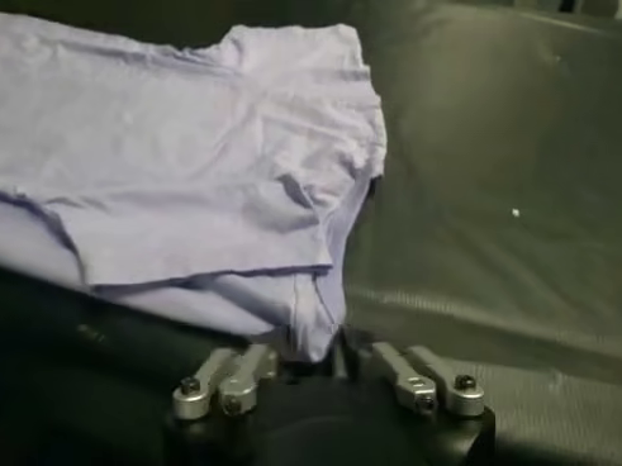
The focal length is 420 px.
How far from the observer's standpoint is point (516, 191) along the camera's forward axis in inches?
13.85

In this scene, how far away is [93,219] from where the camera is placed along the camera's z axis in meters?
0.281

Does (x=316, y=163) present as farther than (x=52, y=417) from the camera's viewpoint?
Yes

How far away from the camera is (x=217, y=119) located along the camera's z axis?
1.200ft

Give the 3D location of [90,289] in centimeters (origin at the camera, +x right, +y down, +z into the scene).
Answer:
(-14.6, 3.7, 26.7)

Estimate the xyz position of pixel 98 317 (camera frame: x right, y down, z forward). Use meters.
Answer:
(-0.139, 0.055, 0.264)

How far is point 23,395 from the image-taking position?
22.7cm

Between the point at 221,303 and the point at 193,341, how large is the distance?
2.9 centimetres

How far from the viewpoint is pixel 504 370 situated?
0.833 ft

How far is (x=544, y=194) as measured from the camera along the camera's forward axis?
0.351 m

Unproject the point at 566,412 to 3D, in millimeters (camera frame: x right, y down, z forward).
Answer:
(146, 102, 240)

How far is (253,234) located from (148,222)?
75mm

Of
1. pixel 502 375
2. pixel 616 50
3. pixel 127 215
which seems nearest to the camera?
pixel 502 375

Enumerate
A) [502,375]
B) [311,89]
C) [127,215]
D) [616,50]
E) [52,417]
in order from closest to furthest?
[52,417], [502,375], [127,215], [311,89], [616,50]

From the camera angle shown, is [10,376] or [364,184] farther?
[364,184]

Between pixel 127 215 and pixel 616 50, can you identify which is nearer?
pixel 127 215

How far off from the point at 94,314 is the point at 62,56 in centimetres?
32.2

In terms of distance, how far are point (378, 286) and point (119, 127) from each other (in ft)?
0.850

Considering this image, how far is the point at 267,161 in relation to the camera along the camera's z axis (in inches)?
12.77

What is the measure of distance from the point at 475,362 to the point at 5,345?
11.38 inches

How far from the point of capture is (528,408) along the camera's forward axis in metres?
0.240

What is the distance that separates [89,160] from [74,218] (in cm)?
6.3

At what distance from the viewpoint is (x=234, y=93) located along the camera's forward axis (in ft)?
1.298
